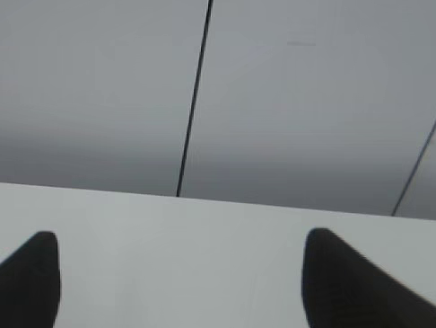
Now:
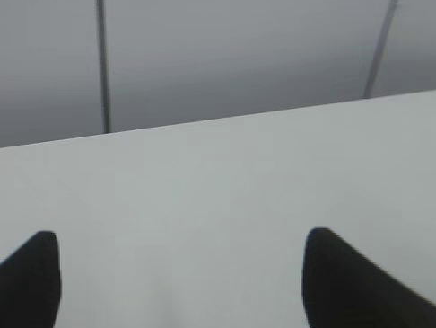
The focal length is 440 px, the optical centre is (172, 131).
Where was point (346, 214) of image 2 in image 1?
hidden
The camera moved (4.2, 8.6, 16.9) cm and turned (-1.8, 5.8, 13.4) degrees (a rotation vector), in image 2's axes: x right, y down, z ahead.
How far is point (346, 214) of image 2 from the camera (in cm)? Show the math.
In image 1: hidden, so can't triangulate
Depth ≈ 38.6 cm
